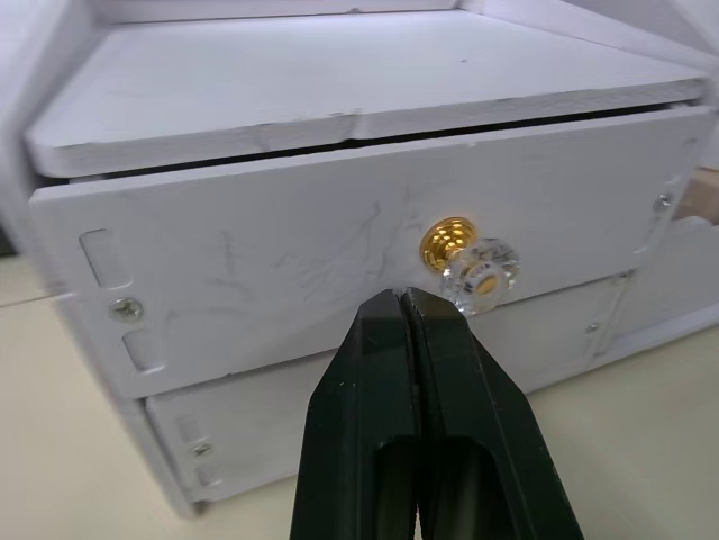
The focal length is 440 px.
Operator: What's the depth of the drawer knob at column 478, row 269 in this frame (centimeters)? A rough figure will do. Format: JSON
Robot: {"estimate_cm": 9}
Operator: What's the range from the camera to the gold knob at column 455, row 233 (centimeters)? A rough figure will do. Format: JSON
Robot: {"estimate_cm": 9}
